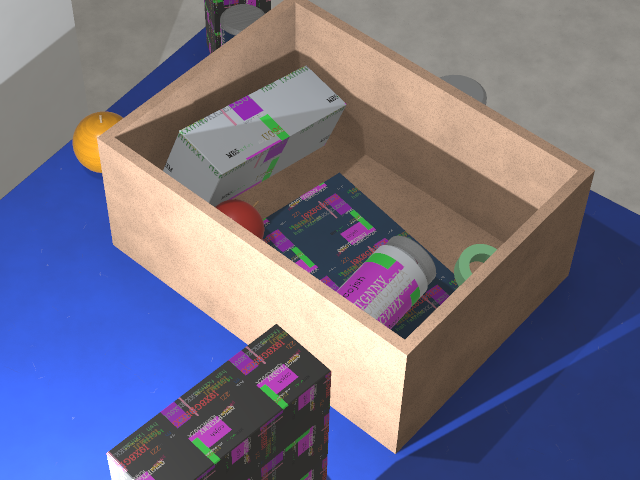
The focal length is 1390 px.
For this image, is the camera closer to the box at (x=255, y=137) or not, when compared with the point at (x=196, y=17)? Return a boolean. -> true
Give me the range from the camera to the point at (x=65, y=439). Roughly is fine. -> 138 cm
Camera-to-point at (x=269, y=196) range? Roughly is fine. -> 158 cm
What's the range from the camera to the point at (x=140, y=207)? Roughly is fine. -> 143 cm
